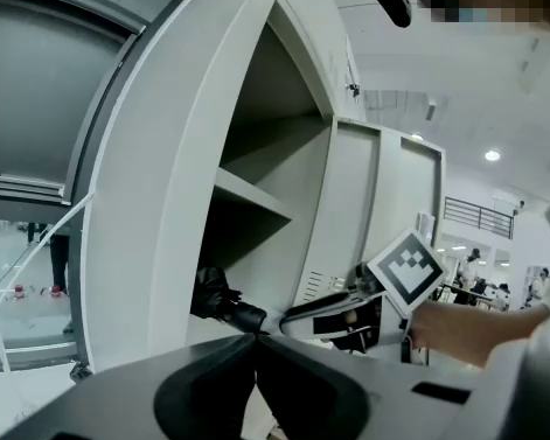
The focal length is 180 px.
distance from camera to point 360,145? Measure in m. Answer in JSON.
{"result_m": 0.338}
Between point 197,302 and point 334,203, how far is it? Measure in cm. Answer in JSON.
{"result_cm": 29.8}
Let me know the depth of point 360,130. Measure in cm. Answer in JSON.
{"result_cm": 33.9}
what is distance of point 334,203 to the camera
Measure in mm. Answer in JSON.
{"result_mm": 337}
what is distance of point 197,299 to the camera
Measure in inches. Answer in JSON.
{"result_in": 9.1}
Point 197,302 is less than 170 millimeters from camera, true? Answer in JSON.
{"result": false}
